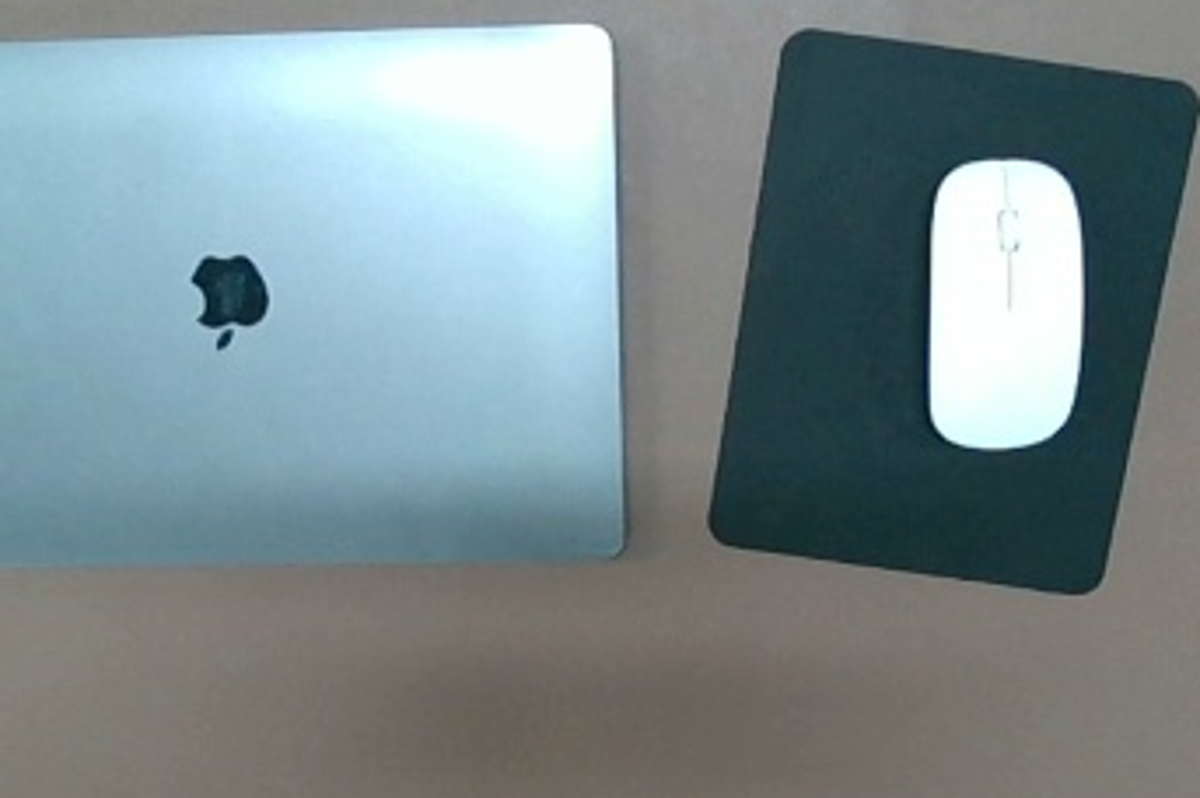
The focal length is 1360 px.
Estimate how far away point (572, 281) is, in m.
0.530
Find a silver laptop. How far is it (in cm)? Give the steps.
Position in the image: (218, 295)
Edges: (229, 37), (243, 562)
Size in the image = √((243 − 229)² + (562 − 37)²) = 525 px
True size ≈ 20.9 cm
Depth = focal length × true size / size in the image = 1360 × 20.9 / 525 = 54.1 cm
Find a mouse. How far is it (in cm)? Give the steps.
Position in the image: (1005, 215)
Edges: (1005, 159), (1005, 449)
Size in the image = 449 − 159 = 290 px
True size ≈ 11.1 cm
Depth = focal length × true size / size in the image = 1360 × 11.1 / 290 = 52.1 cm
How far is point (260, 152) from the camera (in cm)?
52.6
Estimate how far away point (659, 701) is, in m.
0.568
